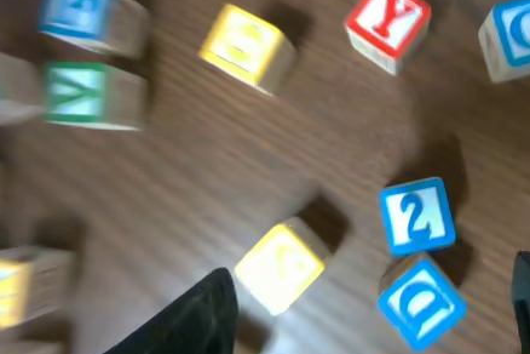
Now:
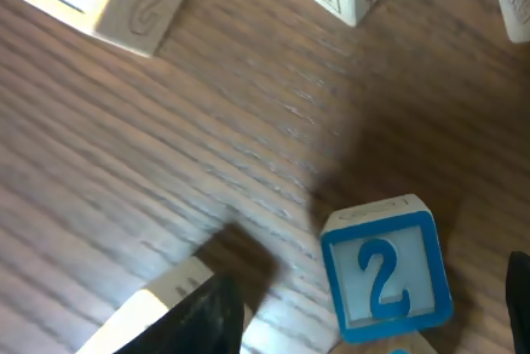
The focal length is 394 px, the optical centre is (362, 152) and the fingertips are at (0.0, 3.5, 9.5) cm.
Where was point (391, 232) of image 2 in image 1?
[419, 190]
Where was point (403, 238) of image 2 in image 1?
[426, 193]
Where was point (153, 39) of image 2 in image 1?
[274, 85]
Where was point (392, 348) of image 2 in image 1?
[421, 258]
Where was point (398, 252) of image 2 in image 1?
[423, 202]
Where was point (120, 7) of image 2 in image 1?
[267, 69]
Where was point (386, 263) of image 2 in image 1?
[416, 208]
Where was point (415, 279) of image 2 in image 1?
[433, 218]
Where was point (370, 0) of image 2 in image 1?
[405, 60]
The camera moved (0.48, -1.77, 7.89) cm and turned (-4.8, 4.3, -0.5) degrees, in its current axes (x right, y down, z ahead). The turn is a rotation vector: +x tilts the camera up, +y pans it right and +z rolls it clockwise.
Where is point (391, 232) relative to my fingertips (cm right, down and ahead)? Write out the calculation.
Match in image 1: (419, 190)
Lens distortion: small
Corrected for the turn = (419, 190) rotated by (4.8, -4.3, 0.5) degrees = (389, 157)
Disparity in y = 157 - 232 = -75 px
Pixels from centre = 157 - 152 = 5 px
Depth = (focal length · move down - pixels from centre · move ahead) / disparity = (394 · (-1.77) - 5 · 7.89) / (-75) = (-697.38 - 39.45) / (-75) = -736.83 / (-75) = 9.8 cm
Right of the camera = (x - centre x) · depth / focal length = (391 - 362) · 9.8 / 394 = 0.7 cm
Down from the camera = (y - centre y) · depth / focal length = (232 - 152) · 9.8 / 394 = 2.0 cm
From the fingertips = (right, down, depth) - fingertips = (0.7, 2.0, 9.8) - (0.0, 3.5, 9.5) = (0.7, -1.5, 0.3) cm
Is that point where the fingertips would close? maybe
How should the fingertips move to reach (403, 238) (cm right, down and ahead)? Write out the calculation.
Match in image 1: (426, 193)
Lens distortion: small
Corrected for the turn = (426, 193) rotated by (4.8, -4.3, 0.5) degrees = (395, 160)
Disparity in y = 160 - 238 = -78 px
Pixels from centre = 160 - 152 = 8 px
Depth = (focal length · move down - pixels from centre · move ahead) / disparity = (394 · (-1.77) - 8 · 7.89) / (-78) = (-697.38 - 63.12) / (-78) = -760.5 / (-78) = 9.8 cm
Right of the camera = (x - centre x) · depth / focal length = (403 - 362) · 9.8 / 394 = 1.0 cm
Down from the camera = (y - centre y) · depth / focal length = (238 - 152) · 9.8 / 394 = 2.1 cm
From the fingertips = (right, down, depth) - fingertips = (1.0, 2.1, 9.8) - (0.0, 3.5, 9.5) = (1.0, -1.4, 0.3) cm
Is that point where the fingertips would close? maybe
